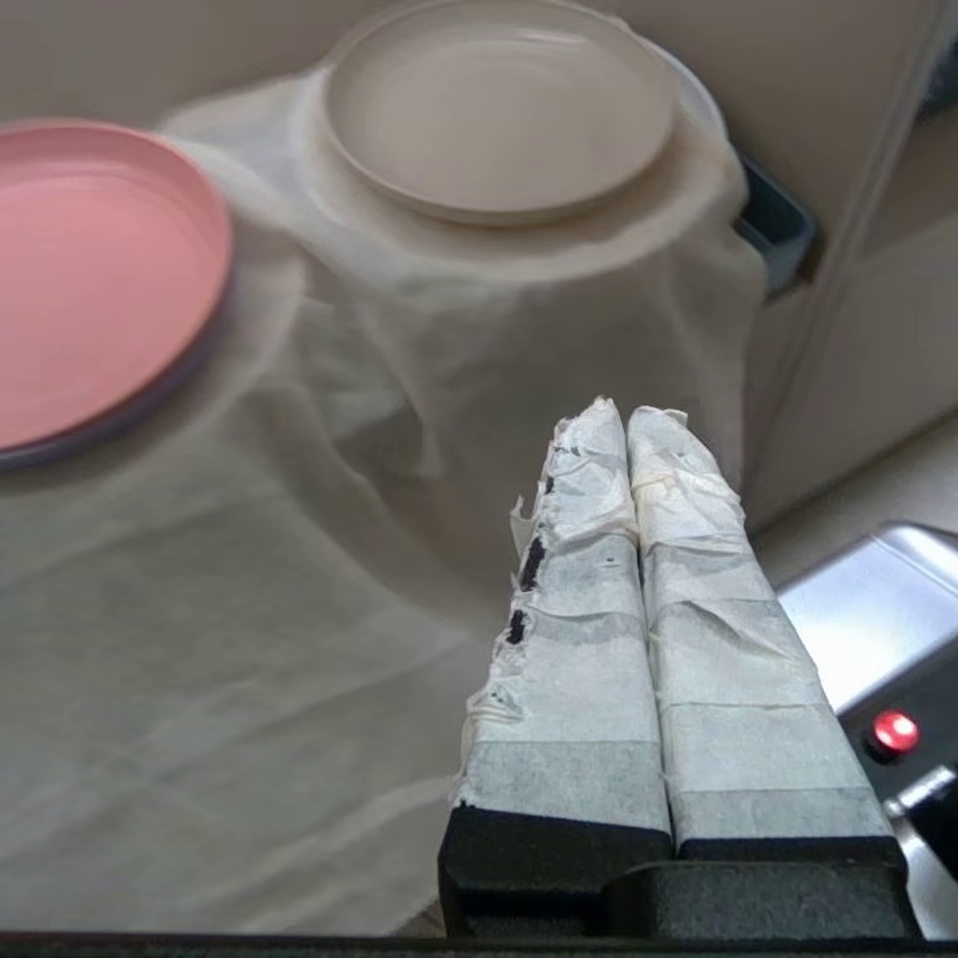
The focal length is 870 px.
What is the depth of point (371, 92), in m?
0.509
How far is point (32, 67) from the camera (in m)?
0.531
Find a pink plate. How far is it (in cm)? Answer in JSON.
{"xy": [3, 288], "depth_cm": 41.1}
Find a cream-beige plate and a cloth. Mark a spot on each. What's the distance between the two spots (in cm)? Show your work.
Cream-beige plate: at (500, 97), depth ~ 51.6 cm
Cloth: at (92, 676), depth ~ 36.0 cm
Gap across the image ~ 35.3 cm
Depth gap = 51.6 - 36.0 = 15.6 cm
Distance = sqrt(gap across the image**2 + depth gap**2) = sqrt(35.3**2 + 15.6**2) = 38.6 cm
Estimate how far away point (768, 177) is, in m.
0.535
